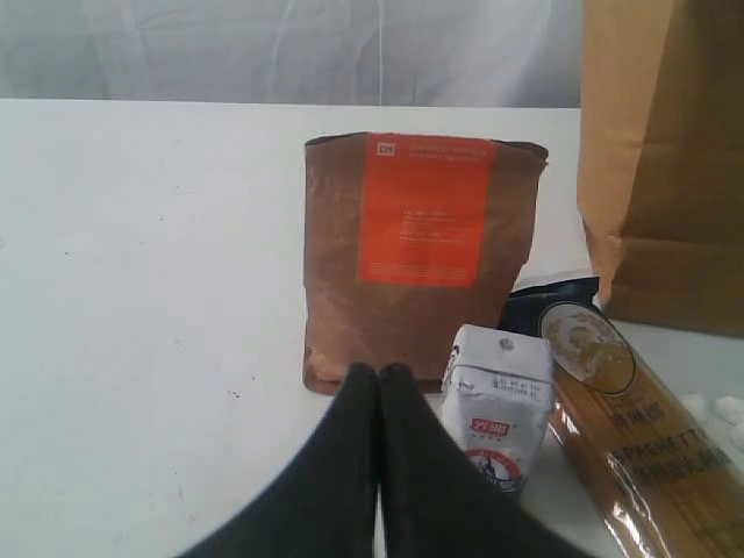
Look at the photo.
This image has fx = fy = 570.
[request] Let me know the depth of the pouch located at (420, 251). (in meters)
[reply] 0.307 m from the camera.
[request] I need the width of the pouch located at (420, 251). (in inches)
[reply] It measures about 4.7 in.
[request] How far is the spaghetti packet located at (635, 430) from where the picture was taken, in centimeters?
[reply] 32.6 cm from the camera.
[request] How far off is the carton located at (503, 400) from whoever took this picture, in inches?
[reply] Roughly 9.8 in.
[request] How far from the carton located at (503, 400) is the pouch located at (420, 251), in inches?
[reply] The distance is about 3.6 in.
